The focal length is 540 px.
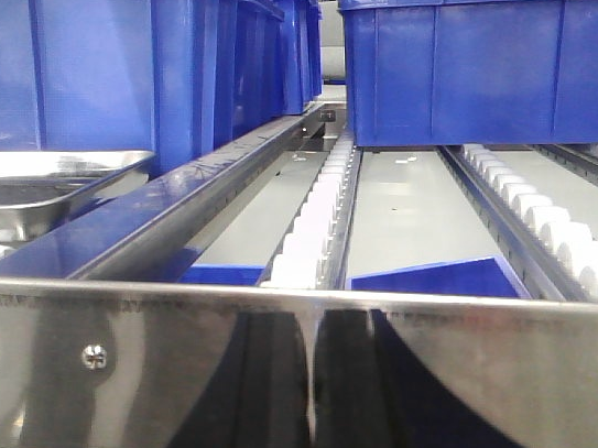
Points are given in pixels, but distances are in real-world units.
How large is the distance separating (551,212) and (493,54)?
31.8 cm

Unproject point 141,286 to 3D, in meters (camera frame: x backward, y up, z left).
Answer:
(-0.177, -0.020, 0.050)

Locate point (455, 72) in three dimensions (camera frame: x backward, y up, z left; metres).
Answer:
(-0.632, 0.178, -0.183)

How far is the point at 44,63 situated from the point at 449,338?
1.358 feet

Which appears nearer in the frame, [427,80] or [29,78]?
[29,78]

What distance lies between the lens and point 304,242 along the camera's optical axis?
0.305 meters

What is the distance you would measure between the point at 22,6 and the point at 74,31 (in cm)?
4.3

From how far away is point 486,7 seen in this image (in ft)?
1.970

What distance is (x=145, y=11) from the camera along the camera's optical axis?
0.431 m

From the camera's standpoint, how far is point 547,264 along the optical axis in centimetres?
30.2

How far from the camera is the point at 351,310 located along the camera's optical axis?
108 millimetres

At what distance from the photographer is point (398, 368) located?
8.8cm

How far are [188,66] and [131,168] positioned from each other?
107 millimetres

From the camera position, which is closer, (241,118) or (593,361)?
(593,361)

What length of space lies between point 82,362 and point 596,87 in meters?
0.629

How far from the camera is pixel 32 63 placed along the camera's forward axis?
44.8cm

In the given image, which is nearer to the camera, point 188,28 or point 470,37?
point 188,28

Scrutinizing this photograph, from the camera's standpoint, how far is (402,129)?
2.186ft

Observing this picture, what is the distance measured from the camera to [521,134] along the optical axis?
2.114 ft

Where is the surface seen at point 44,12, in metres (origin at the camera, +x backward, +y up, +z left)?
(-0.436, 0.171, 0.205)

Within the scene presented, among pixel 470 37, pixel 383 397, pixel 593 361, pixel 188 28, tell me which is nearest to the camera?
pixel 383 397

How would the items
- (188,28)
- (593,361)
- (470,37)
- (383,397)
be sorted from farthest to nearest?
1. (470,37)
2. (188,28)
3. (593,361)
4. (383,397)

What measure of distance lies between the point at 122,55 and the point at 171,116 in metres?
0.061
